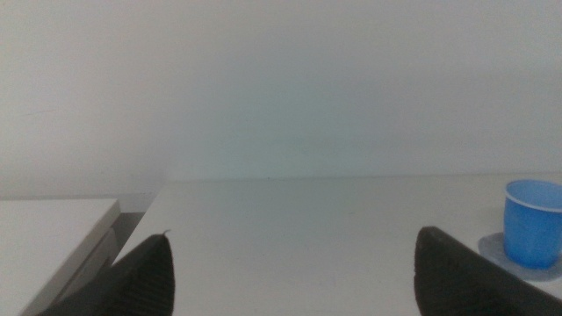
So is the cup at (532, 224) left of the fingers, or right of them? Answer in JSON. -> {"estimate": "right"}
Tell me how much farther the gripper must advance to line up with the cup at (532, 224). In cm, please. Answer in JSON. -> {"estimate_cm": 23.5}
